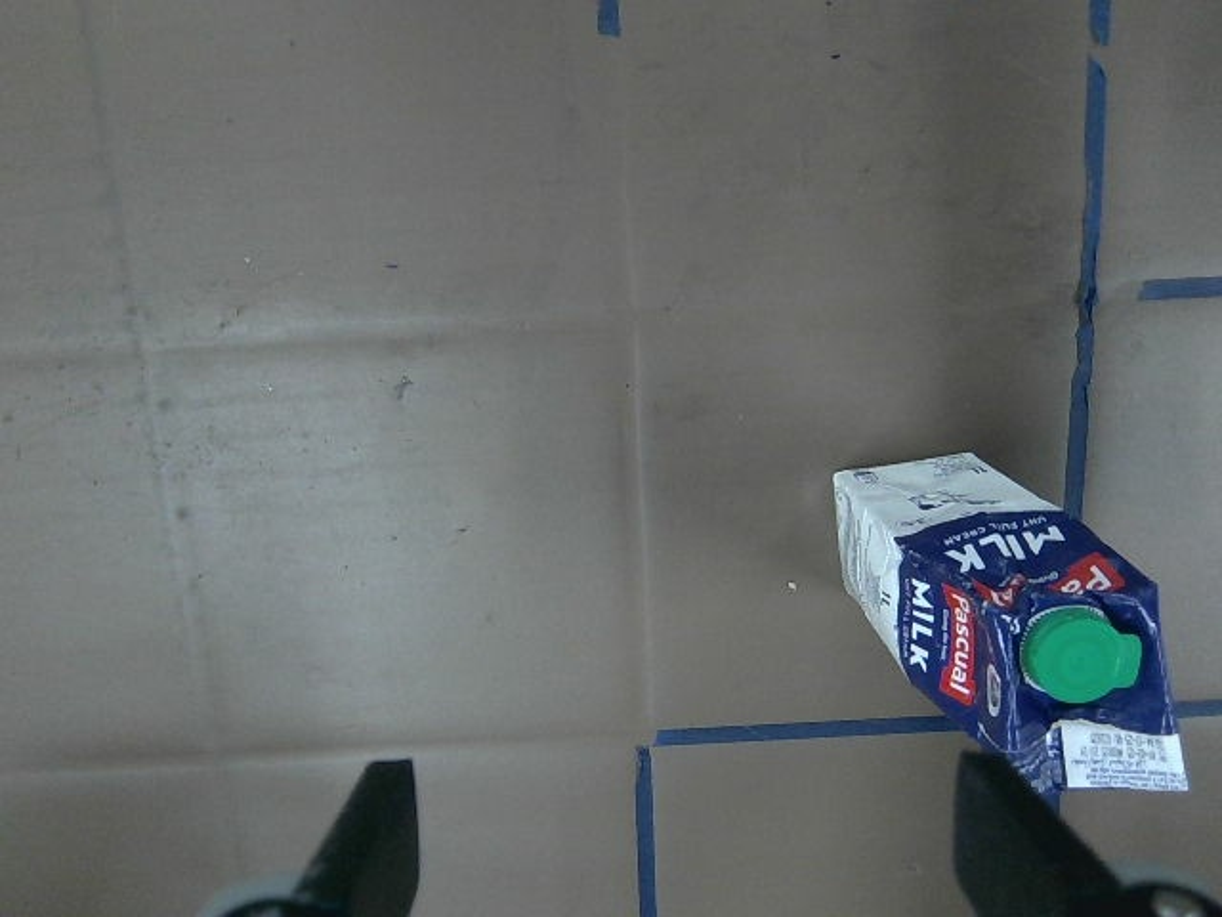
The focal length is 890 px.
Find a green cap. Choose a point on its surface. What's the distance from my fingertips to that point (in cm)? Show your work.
Where the fingertips would meet: at (681, 781), depth ≈ 16.0 cm
Green cap: at (1075, 658), depth ≈ 29.1 cm
Forward = object depth - fingertip depth = 29.1 - 16.0 = 13.1 cm
Right of the fingertips ≈ 14.0 cm
Down from the fingertips ≈ 0.7 cm
Distance = sqrt(forward^2 + right^2 + down^2) = sqrt(13.1^2 + 14.0^2 + 0.7^2) = 19.2 cm
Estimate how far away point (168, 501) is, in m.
0.468
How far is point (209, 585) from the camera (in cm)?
47.9
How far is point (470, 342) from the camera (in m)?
0.451
